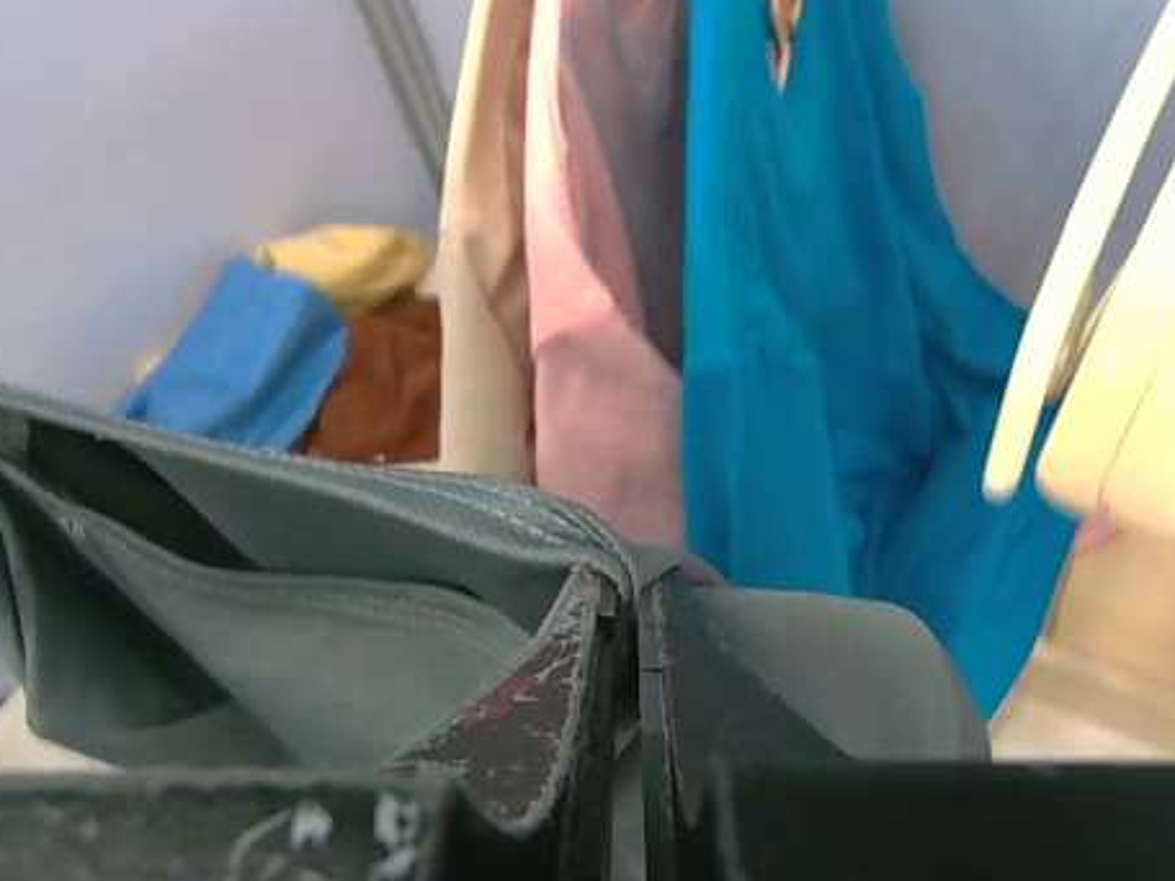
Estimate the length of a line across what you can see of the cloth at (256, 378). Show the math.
Real size ≈ 13.4 cm
Opposite edges: (187, 327), (312, 419)
Apparent size = sqrt((312 - 187)^2 + (419 - 327)^2) = 155 px
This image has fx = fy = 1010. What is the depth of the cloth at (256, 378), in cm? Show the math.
Distance = focal length * real size / apparent size = 1010 * 13.4 / 155 = 87.3 cm
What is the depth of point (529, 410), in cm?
44.2
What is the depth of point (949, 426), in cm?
69.9
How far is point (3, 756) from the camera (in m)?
0.754
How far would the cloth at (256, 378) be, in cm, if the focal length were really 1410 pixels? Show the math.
Distance = focal length * real size / apparent size = 1410 * 13.4 / 155 = 121.9 cm
